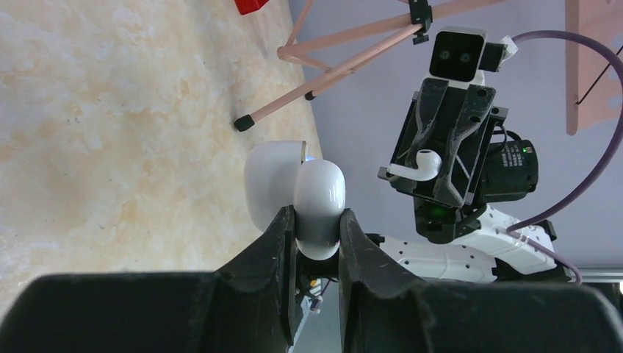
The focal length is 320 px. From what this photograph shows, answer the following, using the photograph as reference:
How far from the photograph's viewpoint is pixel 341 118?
0.81 metres

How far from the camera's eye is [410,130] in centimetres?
27.4

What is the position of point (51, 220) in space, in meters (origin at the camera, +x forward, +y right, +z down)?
(0.227, -0.192, 0.032)

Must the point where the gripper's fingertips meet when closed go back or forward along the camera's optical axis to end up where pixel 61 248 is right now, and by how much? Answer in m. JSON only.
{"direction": "forward", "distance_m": 0.082}

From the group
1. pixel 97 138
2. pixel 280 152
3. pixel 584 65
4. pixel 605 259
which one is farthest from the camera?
pixel 605 259

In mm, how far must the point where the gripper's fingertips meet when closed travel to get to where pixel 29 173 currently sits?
212

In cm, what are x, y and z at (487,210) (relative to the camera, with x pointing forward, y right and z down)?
(41.5, 22.5, 4.5)

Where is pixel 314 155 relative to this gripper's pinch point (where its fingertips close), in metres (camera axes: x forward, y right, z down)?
(0.628, -0.005, -0.070)

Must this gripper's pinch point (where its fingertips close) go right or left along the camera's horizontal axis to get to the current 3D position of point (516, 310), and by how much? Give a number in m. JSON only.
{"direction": "right", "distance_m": 0.020}

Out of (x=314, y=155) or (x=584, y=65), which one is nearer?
(x=584, y=65)

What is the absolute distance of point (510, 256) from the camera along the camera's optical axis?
45.2 cm

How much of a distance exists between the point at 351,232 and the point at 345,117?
72.3cm

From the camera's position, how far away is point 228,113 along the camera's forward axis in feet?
1.47

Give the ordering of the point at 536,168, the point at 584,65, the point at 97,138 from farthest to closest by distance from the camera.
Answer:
the point at 584,65 > the point at 536,168 > the point at 97,138

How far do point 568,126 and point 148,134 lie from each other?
1.848 feet

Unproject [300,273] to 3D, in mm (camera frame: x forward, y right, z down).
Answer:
(577, -30, 176)

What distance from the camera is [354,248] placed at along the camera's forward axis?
0.316 feet

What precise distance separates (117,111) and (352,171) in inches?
25.43

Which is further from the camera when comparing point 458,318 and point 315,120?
point 315,120

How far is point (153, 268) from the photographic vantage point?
0.999ft

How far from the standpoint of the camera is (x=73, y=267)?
0.778ft

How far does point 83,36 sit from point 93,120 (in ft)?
0.23

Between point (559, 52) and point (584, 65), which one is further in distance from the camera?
point (559, 52)

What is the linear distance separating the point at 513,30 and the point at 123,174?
0.75 meters

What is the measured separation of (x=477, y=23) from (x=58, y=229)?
2.529 feet

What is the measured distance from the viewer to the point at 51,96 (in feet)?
0.78

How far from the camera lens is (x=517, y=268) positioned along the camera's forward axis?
471 mm
